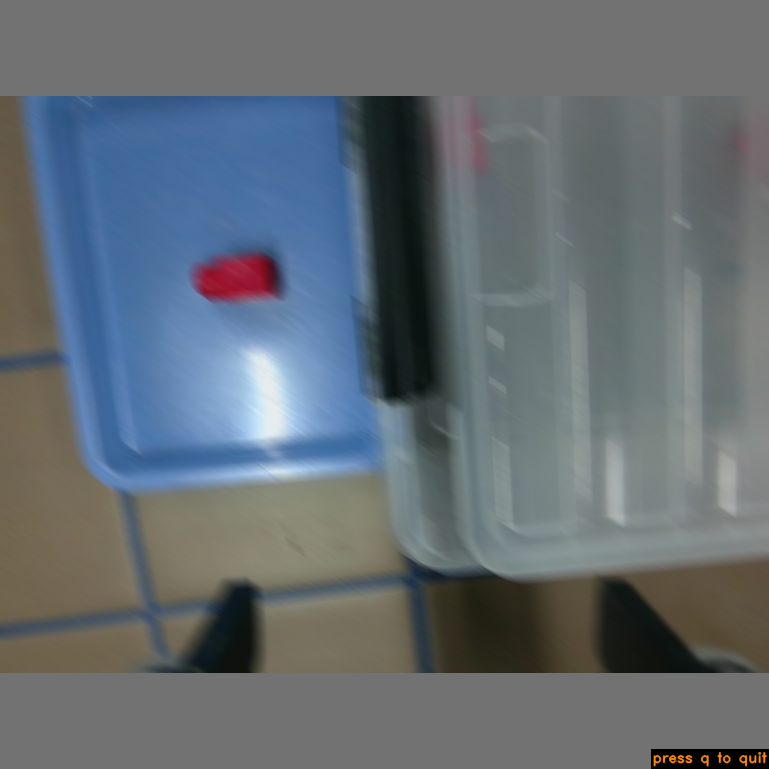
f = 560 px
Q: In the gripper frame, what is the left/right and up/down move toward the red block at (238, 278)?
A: Left by 12.7 centimetres and up by 11.2 centimetres
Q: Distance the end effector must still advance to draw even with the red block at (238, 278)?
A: 28.1 centimetres
